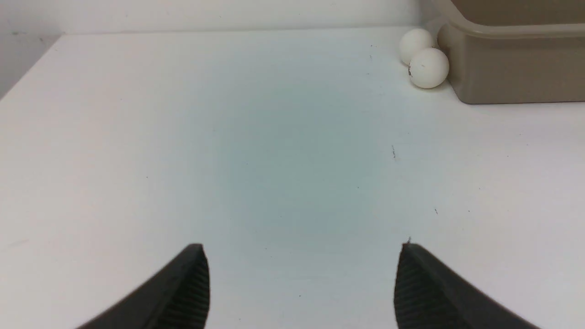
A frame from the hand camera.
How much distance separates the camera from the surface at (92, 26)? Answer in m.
It's about 0.540 metres away.
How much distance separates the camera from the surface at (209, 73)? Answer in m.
It's about 0.464 metres away.
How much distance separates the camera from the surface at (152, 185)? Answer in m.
It's about 0.331 metres away.
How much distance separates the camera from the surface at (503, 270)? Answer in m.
It's about 0.269 metres away.
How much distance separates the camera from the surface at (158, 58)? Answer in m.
It's about 0.490 metres away.
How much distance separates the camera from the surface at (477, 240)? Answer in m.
It's about 0.287 metres away.
